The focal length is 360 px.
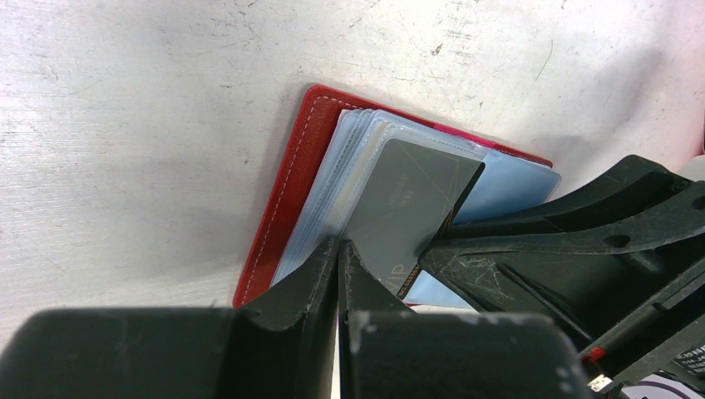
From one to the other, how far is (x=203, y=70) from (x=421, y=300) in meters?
0.163

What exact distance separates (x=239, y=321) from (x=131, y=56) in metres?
0.093

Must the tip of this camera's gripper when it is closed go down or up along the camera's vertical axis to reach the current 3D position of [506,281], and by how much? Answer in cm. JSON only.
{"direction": "down", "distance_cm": 1.8}

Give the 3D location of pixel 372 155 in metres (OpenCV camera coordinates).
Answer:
(0.008, -0.018, 0.135)

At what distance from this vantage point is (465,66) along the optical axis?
147mm

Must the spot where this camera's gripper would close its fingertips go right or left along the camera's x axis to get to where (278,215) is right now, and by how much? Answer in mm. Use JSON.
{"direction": "left", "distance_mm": 23}

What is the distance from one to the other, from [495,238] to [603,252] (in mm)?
42

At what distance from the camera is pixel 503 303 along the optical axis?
167 mm

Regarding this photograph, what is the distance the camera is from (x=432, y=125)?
0.154 m

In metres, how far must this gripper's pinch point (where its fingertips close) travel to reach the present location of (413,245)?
0.044

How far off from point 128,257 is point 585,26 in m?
0.218

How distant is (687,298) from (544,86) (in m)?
0.109

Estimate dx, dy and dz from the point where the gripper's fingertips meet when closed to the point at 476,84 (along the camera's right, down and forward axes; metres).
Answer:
(0.060, -0.069, 0.005)

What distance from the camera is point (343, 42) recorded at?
12.0cm

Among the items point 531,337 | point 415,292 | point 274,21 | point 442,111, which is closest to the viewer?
point 531,337

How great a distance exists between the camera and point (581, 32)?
0.548 feet

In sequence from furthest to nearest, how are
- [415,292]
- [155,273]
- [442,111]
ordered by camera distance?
[415,292] → [442,111] → [155,273]

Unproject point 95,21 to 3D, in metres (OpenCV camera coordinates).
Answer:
(-0.064, -0.046, 0.089)

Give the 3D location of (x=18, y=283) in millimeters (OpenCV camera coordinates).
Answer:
(-105, 25, 113)

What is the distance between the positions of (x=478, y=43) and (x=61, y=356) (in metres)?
0.157

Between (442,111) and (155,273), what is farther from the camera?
(442,111)

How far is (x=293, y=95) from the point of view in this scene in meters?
0.121

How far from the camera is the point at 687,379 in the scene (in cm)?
17.2

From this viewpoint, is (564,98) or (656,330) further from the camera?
(564,98)

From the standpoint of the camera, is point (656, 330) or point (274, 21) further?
point (656, 330)

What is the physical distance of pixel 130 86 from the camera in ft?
0.325

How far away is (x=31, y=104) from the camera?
91 millimetres
